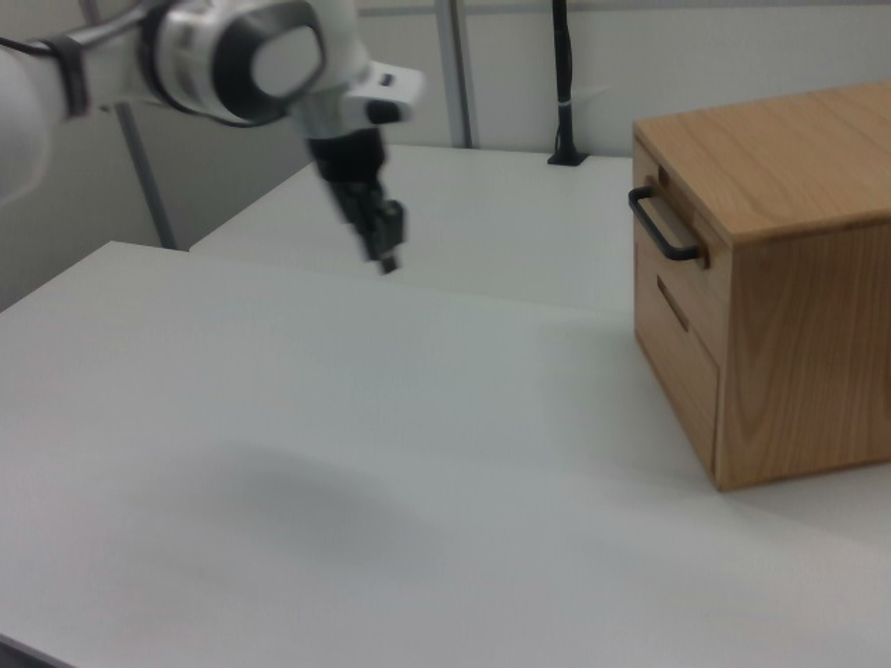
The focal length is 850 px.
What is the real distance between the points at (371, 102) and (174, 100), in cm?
17.1
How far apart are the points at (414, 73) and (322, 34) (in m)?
0.107
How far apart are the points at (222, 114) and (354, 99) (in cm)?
12.6
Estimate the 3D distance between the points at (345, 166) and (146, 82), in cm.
19.2
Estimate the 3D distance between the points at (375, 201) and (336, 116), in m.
0.100
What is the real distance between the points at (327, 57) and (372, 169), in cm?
12.3
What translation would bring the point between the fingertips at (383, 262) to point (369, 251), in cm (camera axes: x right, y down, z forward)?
-1.6, -1.2, 0.0
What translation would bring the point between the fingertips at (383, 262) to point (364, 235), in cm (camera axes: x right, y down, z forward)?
-2.0, -2.8, -1.4
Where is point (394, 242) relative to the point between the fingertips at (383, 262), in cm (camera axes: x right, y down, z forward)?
1.6, -1.5, -6.3
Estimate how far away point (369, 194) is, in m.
0.840
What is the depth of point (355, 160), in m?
0.817
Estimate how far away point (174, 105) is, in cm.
73.9
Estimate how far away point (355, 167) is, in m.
0.821
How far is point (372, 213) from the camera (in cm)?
86.7
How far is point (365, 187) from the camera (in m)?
0.837
